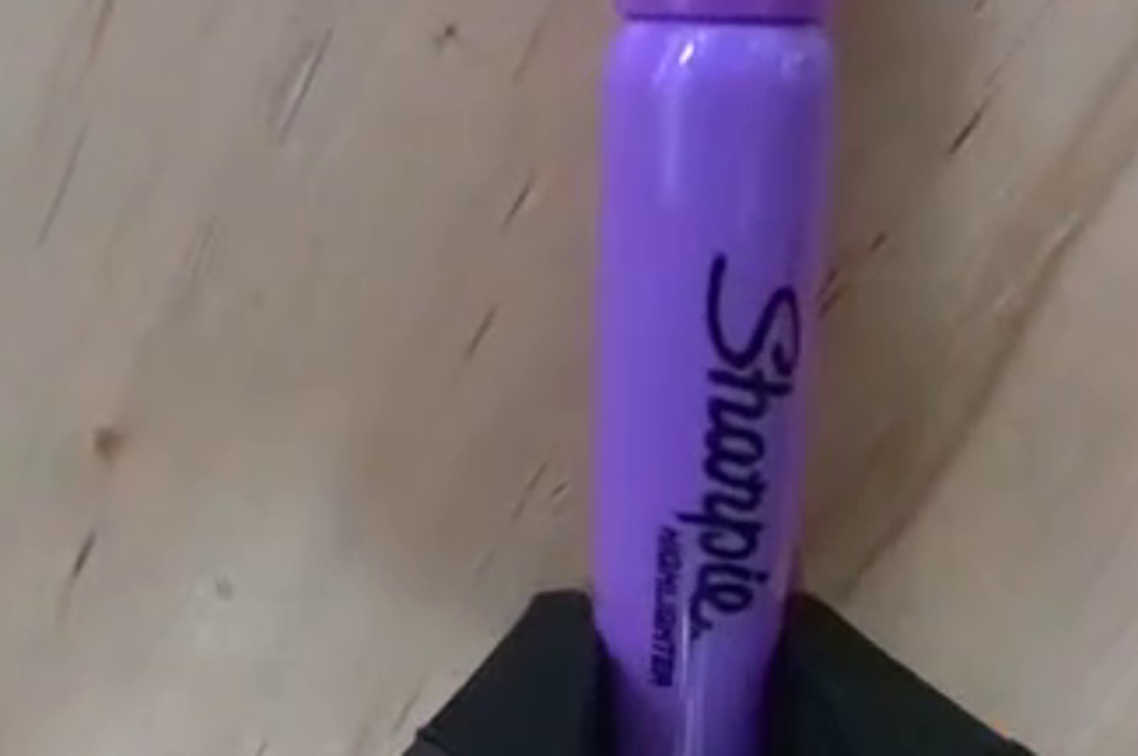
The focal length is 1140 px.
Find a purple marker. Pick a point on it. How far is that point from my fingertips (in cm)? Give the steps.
Where the fingertips would meet: at (694, 657), depth ≈ 11.0 cm
Purple marker: at (691, 344), depth ≈ 7.1 cm
Ahead = object depth − fingertip depth = 7.1 − 11.0 = -3.9 cm
Right of the fingertips ≈ -0.4 cm
Down from the fingertips ≈ -2.6 cm
Straight-line distance = √(ahead² + right² + down²) = √((-3.9)² + (-0.4)² + (-2.6)²) = 4.7 cm
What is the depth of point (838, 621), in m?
0.088
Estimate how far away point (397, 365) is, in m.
0.078
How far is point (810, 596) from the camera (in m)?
0.087
